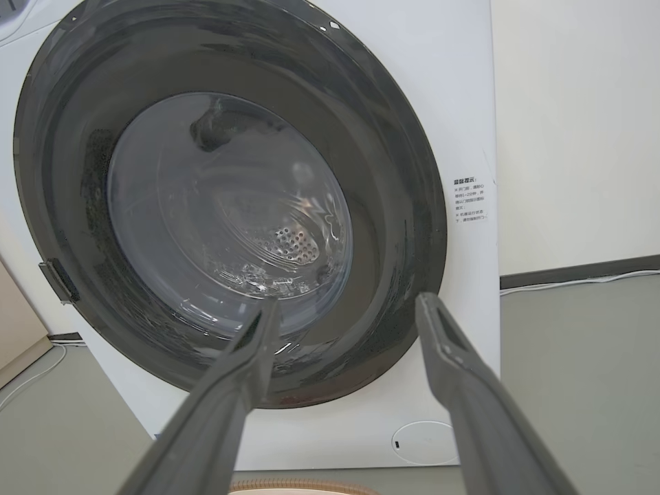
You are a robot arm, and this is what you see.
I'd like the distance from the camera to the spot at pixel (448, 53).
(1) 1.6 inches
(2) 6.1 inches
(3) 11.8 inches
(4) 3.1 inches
(3) 11.8 inches
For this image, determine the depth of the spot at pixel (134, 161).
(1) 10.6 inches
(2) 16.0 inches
(2) 16.0 inches
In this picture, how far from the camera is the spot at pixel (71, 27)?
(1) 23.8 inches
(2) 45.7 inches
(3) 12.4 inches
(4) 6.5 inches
(3) 12.4 inches
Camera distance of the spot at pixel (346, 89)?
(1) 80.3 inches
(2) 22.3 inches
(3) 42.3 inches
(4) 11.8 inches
(4) 11.8 inches
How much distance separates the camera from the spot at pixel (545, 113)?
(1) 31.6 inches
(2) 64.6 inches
(1) 31.6 inches
